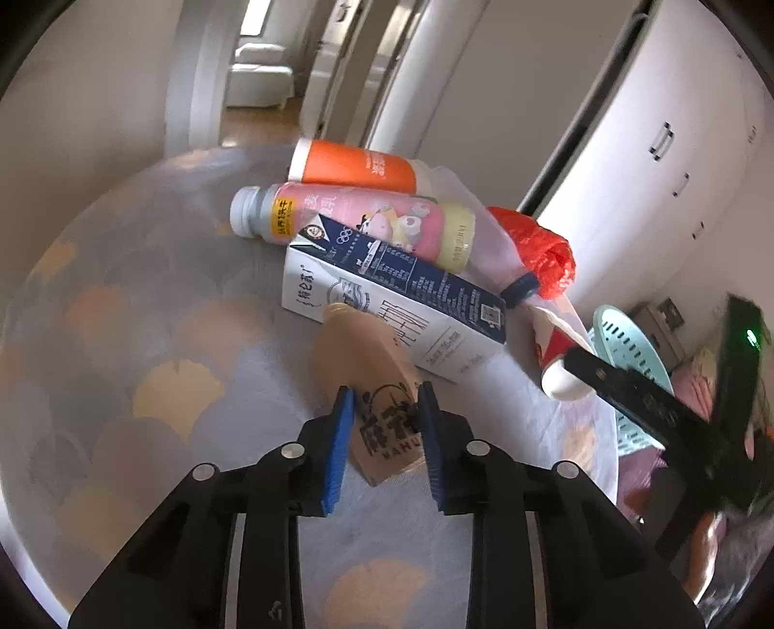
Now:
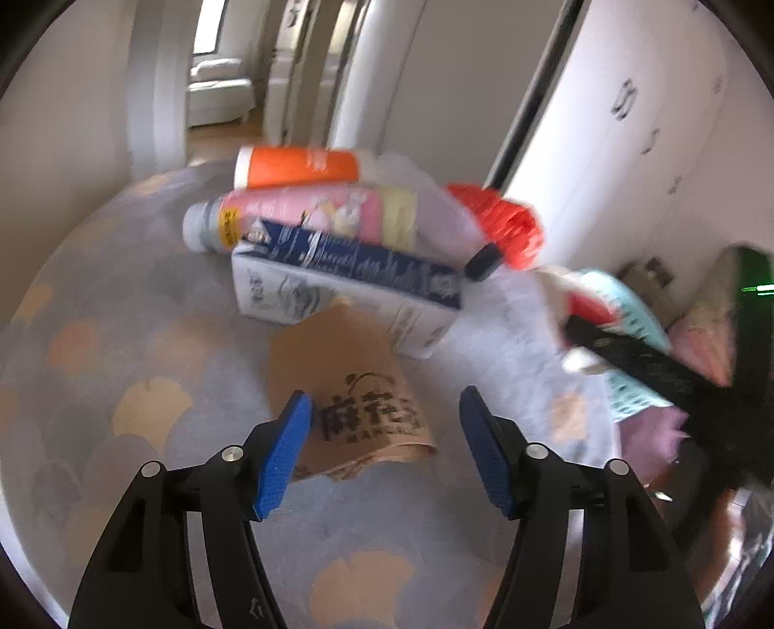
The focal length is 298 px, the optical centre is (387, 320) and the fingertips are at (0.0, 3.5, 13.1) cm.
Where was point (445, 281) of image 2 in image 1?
[493, 311]
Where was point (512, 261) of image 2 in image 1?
[545, 291]
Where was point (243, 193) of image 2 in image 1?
[300, 185]
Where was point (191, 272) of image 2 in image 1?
[232, 256]
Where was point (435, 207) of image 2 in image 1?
[483, 229]
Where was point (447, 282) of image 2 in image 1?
[495, 312]
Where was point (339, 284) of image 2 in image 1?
[392, 297]
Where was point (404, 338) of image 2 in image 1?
[443, 360]
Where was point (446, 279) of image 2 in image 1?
[494, 309]
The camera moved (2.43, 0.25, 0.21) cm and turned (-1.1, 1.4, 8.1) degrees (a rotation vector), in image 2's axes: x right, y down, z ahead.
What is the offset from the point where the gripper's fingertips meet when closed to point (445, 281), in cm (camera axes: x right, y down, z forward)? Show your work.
Match in image 1: (493, 311)
Lens distortion: too large to triangulate
Depth by eye ~ 17.6 cm
Right of the camera = (x - centre x) * depth / focal length = (445 - 387) * 17.6 / 298 = 3.4 cm
Down from the camera = (y - centre y) * depth / focal length = (281 - 320) * 17.6 / 298 = -2.3 cm
From the fingertips = (right, down, depth) - fingertips = (3.4, -2.3, 17.6) - (0.0, 3.5, 13.1) = (3.4, -5.8, 4.5) cm
Would the fingertips close on that exact spot? no
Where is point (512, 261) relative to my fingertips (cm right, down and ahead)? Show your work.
Match in image 1: (545, 291)
Lens distortion: too large to triangulate
Depth by eye ~ 28.6 cm
Right of the camera ~ 13.0 cm
Down from the camera ~ -6.1 cm
From the fingertips = (right, down, depth) - fingertips = (13.0, -6.1, 28.6) - (0.0, 3.5, 13.1) = (13.0, -9.6, 15.5) cm
Would the fingertips close on that exact spot? no
